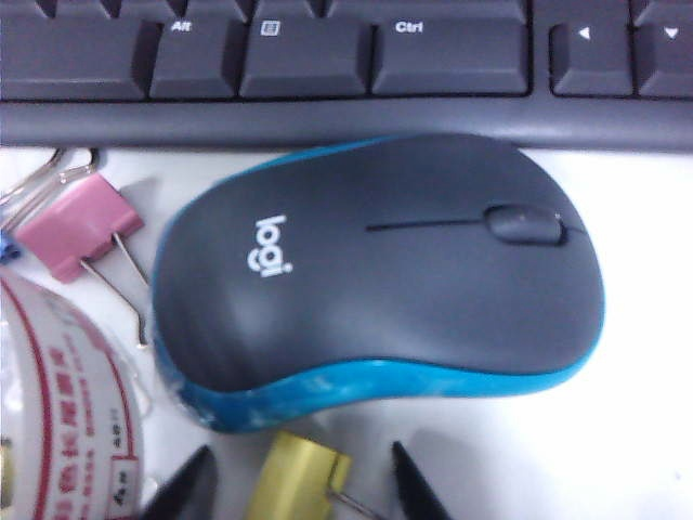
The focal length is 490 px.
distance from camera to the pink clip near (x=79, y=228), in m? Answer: 0.128 meters
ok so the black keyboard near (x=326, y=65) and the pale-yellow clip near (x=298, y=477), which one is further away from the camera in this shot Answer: the black keyboard
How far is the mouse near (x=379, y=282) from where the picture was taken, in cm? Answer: 8.5 centimeters
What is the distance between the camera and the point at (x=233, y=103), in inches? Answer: 5.0 inches
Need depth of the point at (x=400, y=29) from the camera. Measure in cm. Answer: 12.4 centimeters
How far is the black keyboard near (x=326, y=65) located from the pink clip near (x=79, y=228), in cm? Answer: 7.6 centimeters
